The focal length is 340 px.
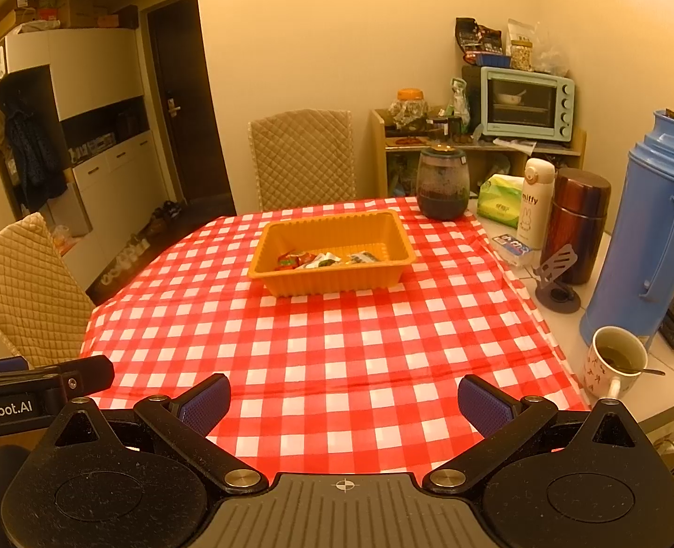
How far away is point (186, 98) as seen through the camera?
2.872 m

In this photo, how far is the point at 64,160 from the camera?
180.3 centimetres

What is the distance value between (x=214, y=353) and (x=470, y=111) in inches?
55.53

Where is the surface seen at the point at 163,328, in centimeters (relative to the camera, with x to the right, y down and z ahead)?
(-31.4, 9.4, 57.2)

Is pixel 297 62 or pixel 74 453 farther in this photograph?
pixel 297 62

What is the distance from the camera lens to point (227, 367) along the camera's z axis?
0.484 metres

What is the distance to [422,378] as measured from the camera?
43.2 centimetres

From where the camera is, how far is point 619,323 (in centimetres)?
36.7

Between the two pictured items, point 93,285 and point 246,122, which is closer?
point 246,122

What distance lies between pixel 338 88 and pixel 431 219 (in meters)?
1.013

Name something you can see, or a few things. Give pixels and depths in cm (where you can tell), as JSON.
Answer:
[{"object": "dark red metal flask", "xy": [579, 223], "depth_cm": 49.6}, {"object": "tall blue plastic thermos jug", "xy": [644, 231]}, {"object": "dark round glass jar", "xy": [442, 182]}, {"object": "spoon", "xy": [653, 372]}, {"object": "shallow orange plastic tray", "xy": [331, 282], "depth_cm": 58.6}]

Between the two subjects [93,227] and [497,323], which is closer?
[497,323]

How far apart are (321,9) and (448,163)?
3.772 feet

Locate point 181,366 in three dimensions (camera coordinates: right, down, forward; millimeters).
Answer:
(-241, 140, 491)

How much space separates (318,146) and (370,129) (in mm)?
313

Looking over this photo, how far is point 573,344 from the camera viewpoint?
438 mm

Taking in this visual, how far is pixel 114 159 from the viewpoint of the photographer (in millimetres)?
2346

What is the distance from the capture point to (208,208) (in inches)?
125.15
